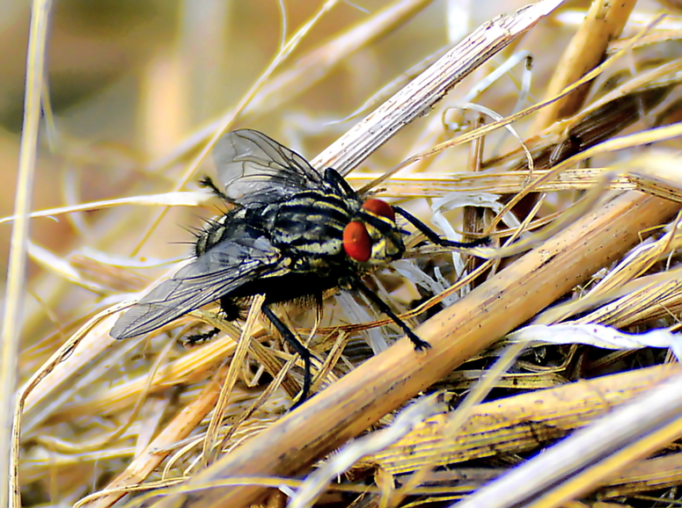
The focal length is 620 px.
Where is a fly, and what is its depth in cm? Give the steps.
Pixel: (280, 243)
Endpoints: (116, 322), (483, 240)
Span in pixels = sqrt((483 - 116)**2 + (322 - 240)**2) = 376 px
Real span ~ 1.9 cm
Depth = focal length * real span / span in pixels = 620 * 1.9 / 376 = 3.1 cm
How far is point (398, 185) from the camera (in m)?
0.035
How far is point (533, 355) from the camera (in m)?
0.031
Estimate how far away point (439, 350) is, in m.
0.027
